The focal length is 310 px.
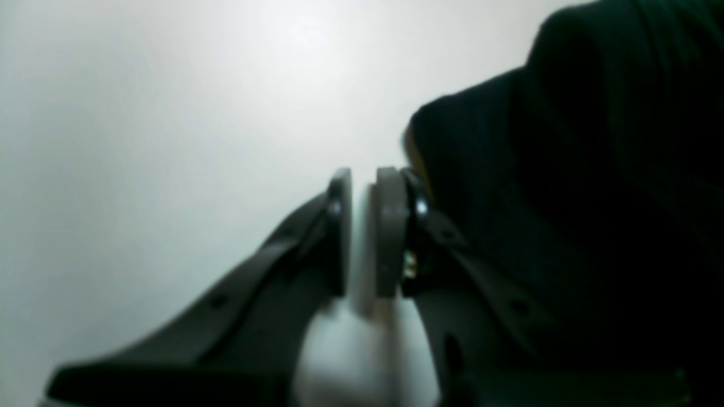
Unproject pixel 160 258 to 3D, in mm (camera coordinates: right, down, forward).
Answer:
(-76, 19, 111)

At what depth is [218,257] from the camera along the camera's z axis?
115 millimetres

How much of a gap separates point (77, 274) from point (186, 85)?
7.7cm

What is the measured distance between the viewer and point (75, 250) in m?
0.11

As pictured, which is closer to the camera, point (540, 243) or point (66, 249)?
point (66, 249)

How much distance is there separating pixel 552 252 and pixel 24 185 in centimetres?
20.5

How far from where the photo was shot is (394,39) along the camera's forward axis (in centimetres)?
12.2

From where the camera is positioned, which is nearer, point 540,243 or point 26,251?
point 26,251

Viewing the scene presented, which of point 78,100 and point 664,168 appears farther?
point 664,168

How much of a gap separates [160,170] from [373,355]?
0.11 meters

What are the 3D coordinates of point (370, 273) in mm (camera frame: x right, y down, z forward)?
(1, 27, 125)

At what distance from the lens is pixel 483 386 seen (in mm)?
40

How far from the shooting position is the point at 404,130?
0.13 m

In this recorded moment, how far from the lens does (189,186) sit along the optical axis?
11.1cm

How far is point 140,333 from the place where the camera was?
0.11 metres

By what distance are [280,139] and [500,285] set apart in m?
0.09

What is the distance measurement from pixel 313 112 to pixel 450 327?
0.09 metres

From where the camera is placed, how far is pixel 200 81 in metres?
0.11

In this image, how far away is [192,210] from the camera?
0.368ft

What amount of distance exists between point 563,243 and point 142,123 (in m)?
0.18

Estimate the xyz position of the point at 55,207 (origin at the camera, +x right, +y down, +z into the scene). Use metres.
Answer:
(-0.107, 0.000, 0.103)
